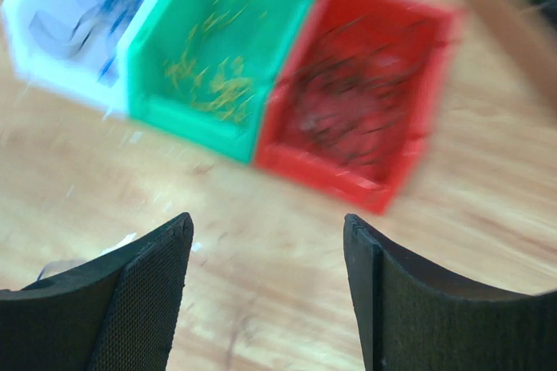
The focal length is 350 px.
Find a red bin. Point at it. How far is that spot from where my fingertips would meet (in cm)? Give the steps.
Where the fingertips would meet: at (268, 222), depth: about 14.9 cm
Red bin: at (357, 90), depth: about 35.1 cm
Forward = object depth - fingertip depth = 35.1 - 14.9 = 20.2 cm
Right of the fingertips: about 8.2 cm
Down from the fingertips: about -10.8 cm
Straight-line distance = sqrt(forward^2 + right^2 + down^2) = sqrt(20.2^2 + 8.2^2 + (-10.8)^2) = 24.3 cm
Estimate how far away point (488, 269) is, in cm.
30.7
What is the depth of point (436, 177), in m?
0.33
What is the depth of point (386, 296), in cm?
8.8
